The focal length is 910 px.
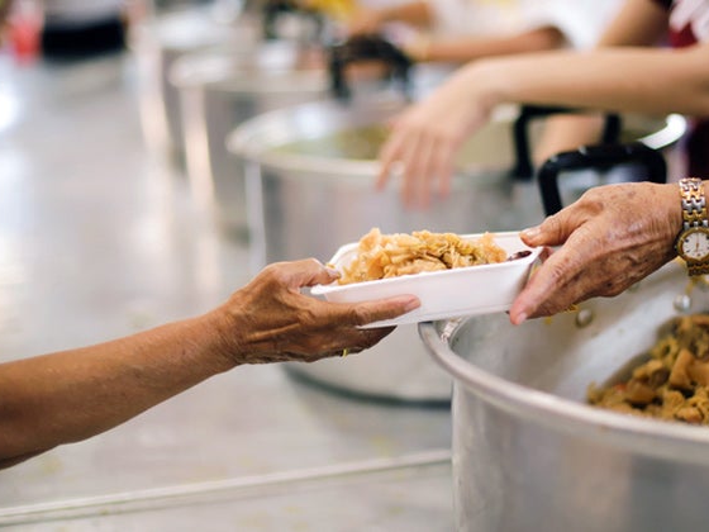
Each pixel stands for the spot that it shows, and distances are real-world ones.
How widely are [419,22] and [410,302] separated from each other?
2748mm

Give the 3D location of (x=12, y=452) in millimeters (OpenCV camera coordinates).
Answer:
(-384, 210, 1039)

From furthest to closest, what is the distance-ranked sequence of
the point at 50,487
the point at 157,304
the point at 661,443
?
the point at 157,304
the point at 50,487
the point at 661,443

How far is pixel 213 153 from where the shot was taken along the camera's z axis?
8.47 ft

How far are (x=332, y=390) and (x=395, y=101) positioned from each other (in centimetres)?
78

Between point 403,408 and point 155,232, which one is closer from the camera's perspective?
point 403,408

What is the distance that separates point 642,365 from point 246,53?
257 cm

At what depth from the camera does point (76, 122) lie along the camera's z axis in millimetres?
3876

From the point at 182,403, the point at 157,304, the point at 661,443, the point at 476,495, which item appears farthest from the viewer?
the point at 157,304

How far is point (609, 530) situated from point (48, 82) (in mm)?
4772

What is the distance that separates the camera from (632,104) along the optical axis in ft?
4.20

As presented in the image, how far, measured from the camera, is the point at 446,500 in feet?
3.96

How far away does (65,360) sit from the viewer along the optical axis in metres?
1.02

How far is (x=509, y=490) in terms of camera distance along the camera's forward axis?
31.0 inches

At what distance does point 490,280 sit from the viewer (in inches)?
33.3

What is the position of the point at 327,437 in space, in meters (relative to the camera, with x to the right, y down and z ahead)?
(-0.04, 0.27, 1.41)

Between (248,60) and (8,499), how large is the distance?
2.29 metres

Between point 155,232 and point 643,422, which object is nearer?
point 643,422

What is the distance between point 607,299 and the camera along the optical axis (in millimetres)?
1116

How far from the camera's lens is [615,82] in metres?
1.27

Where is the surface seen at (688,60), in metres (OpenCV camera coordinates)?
(0.45, -0.28, 1.20)

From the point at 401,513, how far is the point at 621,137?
84cm

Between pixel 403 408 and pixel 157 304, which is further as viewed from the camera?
pixel 157 304
